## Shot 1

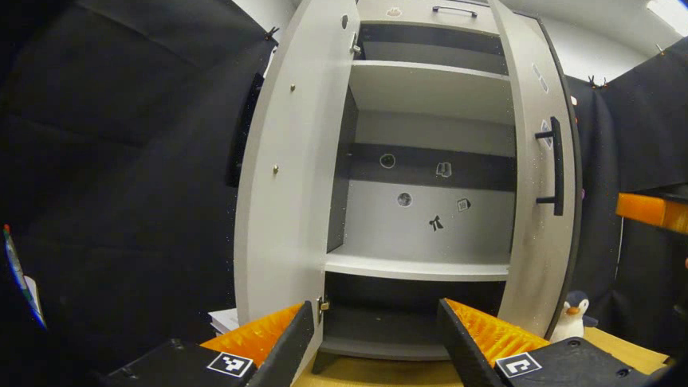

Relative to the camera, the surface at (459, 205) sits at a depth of 0.632 m.
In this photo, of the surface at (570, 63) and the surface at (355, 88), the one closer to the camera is the surface at (355, 88).
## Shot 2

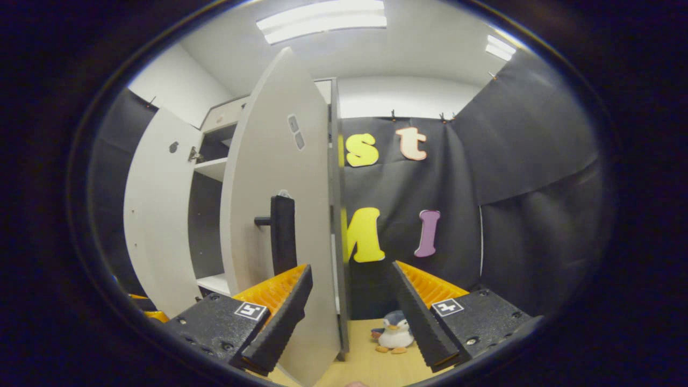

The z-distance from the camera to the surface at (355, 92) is 1.239 m.
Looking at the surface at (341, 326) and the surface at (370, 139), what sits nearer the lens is the surface at (341, 326).
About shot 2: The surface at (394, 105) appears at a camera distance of 1.114 m.
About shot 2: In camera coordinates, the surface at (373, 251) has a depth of 0.797 m.
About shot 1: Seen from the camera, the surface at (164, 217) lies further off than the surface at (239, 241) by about 0.452 m.
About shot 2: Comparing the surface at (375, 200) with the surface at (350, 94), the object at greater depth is the surface at (350, 94).
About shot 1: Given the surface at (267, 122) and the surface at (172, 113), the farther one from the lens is the surface at (172, 113).
